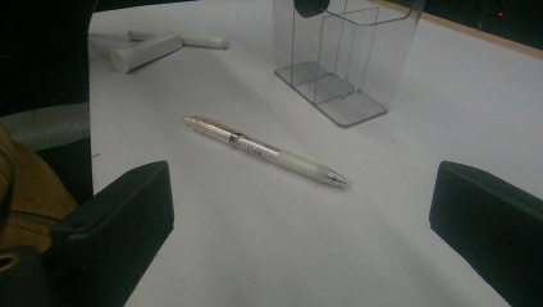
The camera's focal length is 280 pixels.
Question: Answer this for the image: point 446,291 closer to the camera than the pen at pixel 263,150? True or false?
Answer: true

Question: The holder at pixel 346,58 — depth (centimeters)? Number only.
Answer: 20.5

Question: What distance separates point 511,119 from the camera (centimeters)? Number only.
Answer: 25.5

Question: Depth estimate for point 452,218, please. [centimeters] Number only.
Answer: 8.3

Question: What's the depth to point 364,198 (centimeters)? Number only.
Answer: 18.7

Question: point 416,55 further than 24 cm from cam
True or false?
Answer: true

